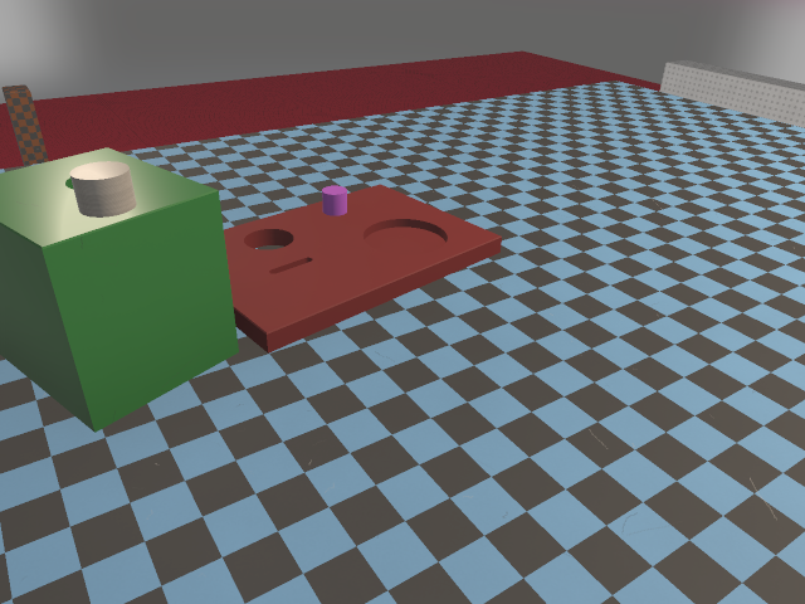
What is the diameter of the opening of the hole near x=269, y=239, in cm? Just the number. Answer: 2.5
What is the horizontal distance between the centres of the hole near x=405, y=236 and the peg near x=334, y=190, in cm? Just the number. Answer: 5.0
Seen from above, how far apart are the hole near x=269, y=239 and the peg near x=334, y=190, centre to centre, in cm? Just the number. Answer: 4.8
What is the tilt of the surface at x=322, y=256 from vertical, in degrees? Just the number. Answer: 90
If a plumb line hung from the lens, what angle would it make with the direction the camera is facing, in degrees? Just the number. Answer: 59
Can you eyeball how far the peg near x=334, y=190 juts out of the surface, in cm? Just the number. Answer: 1.2
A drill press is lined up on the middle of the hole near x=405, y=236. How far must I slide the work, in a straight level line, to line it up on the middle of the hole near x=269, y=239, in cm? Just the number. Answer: 7.0
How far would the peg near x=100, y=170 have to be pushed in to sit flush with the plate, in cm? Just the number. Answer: 1.2
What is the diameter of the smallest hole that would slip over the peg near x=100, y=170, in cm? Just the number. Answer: 1.7
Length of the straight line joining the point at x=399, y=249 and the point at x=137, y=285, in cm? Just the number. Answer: 14.9
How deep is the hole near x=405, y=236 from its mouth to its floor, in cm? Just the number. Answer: 0.5
